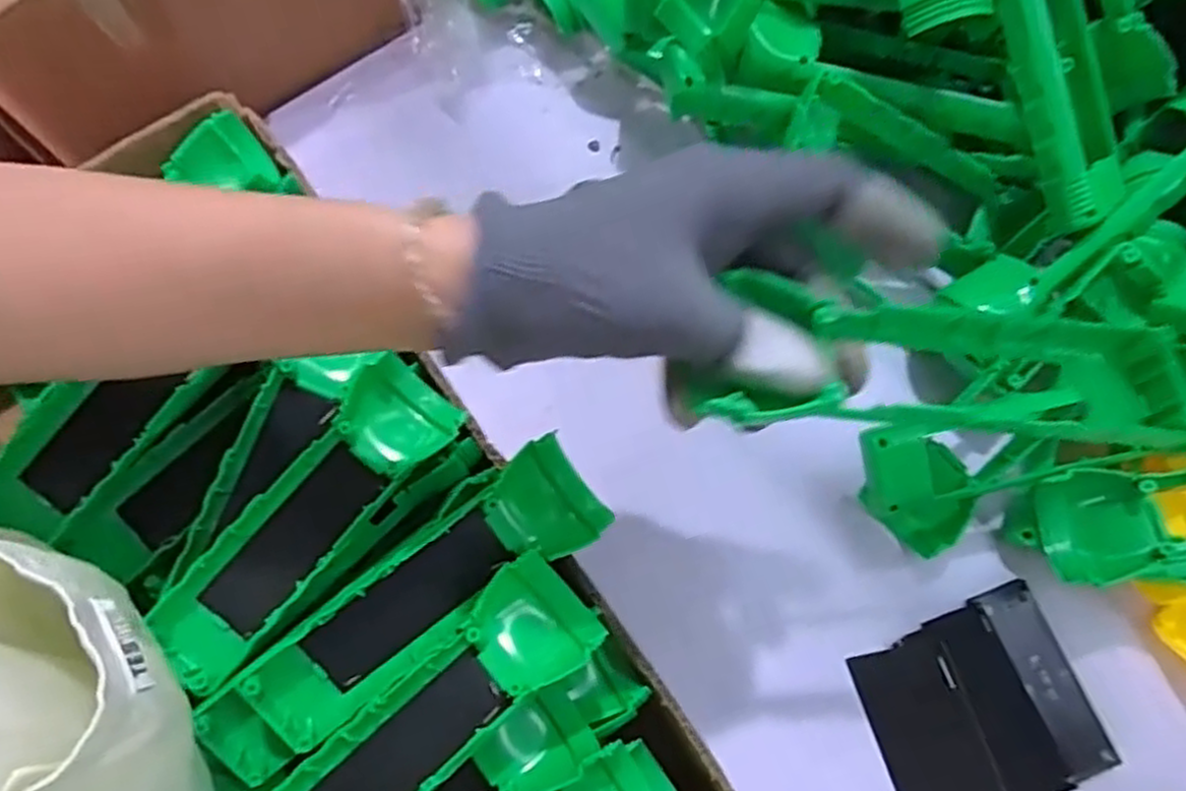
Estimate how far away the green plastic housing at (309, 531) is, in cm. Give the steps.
Opposite edges: (426, 384), (166, 656)
Actual span ~ 16.8 cm
Span in the image = sqrt((426 - 166)**2 + (656 - 384)**2) = 376 px
Focal length ~ 760 px
Depth = focal length * actual span / span in the image = 760 * 16.8 / 376 = 34.0 cm
